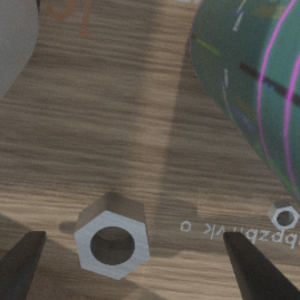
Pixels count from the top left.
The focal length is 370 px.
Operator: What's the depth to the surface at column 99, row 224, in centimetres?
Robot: 13.8 cm
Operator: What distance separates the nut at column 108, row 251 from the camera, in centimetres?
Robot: 15.1 cm
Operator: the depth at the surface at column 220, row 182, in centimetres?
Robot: 14.9 cm
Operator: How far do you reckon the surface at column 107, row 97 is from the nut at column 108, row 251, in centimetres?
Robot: 6.1 cm
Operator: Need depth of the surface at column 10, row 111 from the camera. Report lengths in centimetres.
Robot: 13.3 cm
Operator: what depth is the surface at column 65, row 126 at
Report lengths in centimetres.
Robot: 13.7 cm
